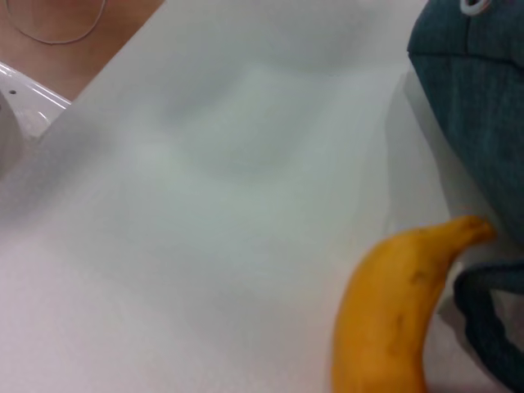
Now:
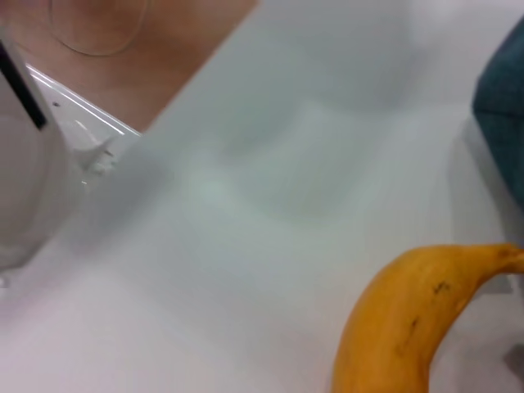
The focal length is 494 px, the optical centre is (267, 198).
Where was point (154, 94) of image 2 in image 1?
hidden
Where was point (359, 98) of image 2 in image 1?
[297, 54]
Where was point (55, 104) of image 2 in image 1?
[12, 92]
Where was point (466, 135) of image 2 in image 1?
[405, 89]
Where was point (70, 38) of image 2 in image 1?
[29, 26]
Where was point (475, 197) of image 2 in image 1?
[414, 150]
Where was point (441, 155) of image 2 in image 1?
[380, 109]
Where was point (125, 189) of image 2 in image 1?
[49, 150]
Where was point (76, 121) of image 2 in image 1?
[35, 108]
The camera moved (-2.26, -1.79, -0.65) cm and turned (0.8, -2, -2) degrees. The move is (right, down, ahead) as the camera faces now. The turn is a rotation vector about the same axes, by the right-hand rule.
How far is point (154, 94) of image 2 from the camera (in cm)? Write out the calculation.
Match in image 1: hidden, so can't triangulate
Estimated depth ≈ 102.5 cm
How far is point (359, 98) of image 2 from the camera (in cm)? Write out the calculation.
Match in image 1: (297, 54)
Lens distortion: small
Without the rotation = (297, 54) rotated by (-0.8, 2, 2) degrees = (319, 62)
Shift in x = 319 − 359 = -40 px
Pixels from centre = 319 − 267 = 52 px
Depth = (focal length × move right − pixels from centre × move ahead) ÷ shift = (494 × (-2.26) − 52 × (-0.65)) ÷ (-40) = (-1116.44 − (-33.8)) ÷ (-40) = -1082.64 ÷ (-40) = 27.1 cm
